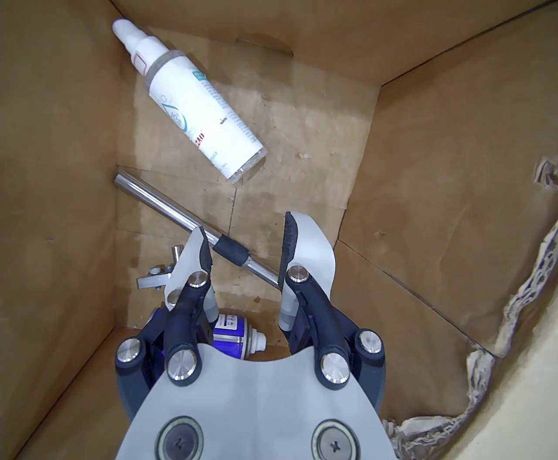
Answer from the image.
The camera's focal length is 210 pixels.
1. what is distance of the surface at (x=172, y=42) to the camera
Somewhere near 162 mm.
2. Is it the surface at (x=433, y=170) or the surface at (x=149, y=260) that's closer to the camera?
That would be the surface at (x=433, y=170).
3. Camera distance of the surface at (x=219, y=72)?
The camera is 172 mm from the surface at (x=219, y=72).
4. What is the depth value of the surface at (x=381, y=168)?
I'd estimate 170 mm.
